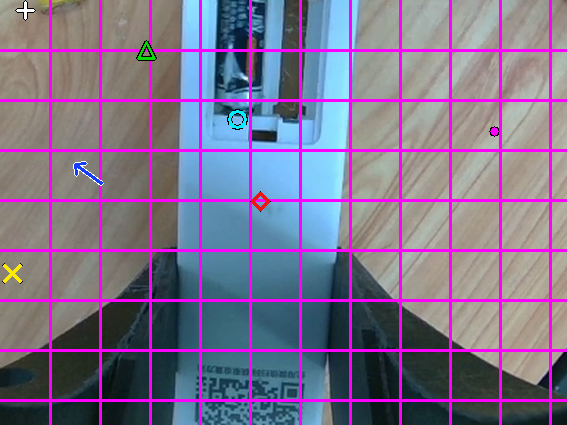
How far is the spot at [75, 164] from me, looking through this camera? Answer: 0.143 m
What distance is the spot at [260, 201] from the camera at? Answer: 0.125 m
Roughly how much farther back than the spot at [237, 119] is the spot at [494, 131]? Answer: 0.027 m
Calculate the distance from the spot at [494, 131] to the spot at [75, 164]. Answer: 0.103 m
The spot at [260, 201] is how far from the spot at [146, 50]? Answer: 0.046 m
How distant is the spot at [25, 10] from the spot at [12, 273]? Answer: 0.065 m
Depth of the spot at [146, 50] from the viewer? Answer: 0.137 m
